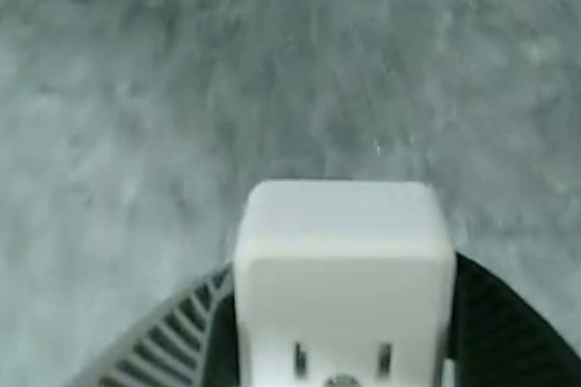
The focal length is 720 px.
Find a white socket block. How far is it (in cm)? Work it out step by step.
Position in the image: (342, 264)
Opposite edges: (241, 351), (443, 351)
Span in the image = 443 - 241 = 202 px
True span ≈ 3.1 cm
Depth = focal length * true span / span in the image = 720 * 3.1 / 202 = 11.0 cm
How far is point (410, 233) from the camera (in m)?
0.108
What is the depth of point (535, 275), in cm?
18.2
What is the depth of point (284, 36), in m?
0.167
